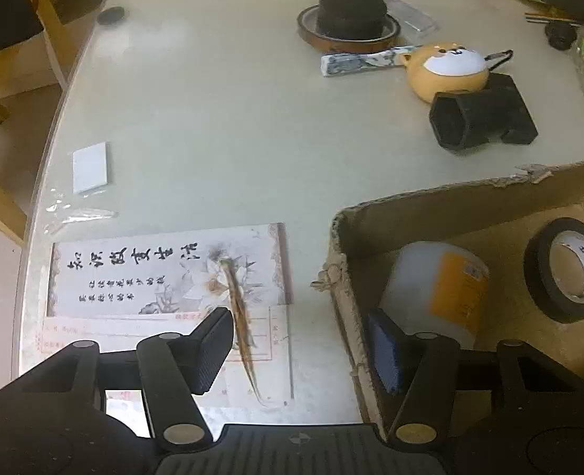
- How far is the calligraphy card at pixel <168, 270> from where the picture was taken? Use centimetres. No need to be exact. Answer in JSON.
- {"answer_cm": 23}
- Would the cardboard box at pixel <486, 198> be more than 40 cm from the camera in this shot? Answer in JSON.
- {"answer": false}
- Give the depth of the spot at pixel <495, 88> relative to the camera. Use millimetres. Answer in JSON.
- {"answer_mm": 280}
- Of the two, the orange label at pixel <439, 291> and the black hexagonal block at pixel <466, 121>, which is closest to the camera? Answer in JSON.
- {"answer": "orange label"}
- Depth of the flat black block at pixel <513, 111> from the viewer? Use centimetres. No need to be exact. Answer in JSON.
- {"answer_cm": 27}
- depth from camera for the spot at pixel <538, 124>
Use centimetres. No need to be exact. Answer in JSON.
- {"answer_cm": 29}
